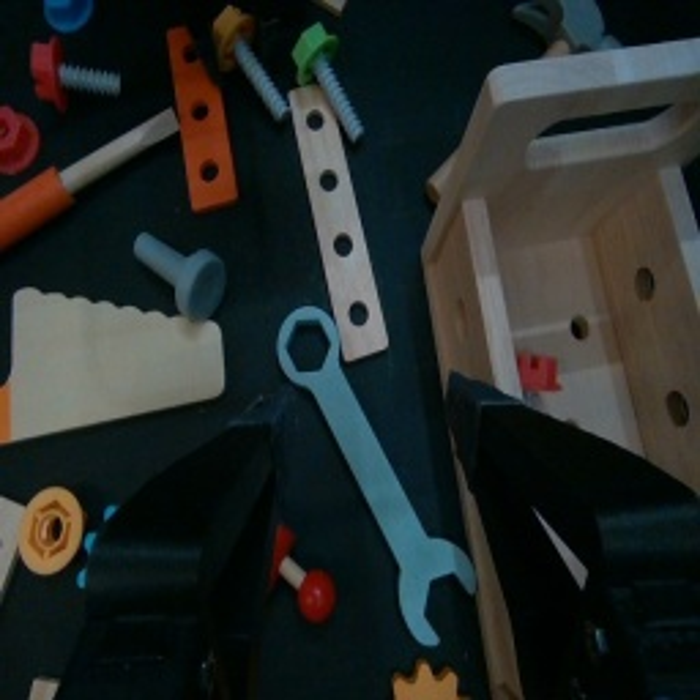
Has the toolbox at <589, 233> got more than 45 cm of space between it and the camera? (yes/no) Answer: No
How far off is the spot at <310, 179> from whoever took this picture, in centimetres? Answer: ~28.8 cm
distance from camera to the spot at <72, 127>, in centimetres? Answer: ~29.2 cm
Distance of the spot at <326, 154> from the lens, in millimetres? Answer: ~292 mm
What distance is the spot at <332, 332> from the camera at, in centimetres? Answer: ~26.4 cm
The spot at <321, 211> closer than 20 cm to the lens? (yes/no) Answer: No
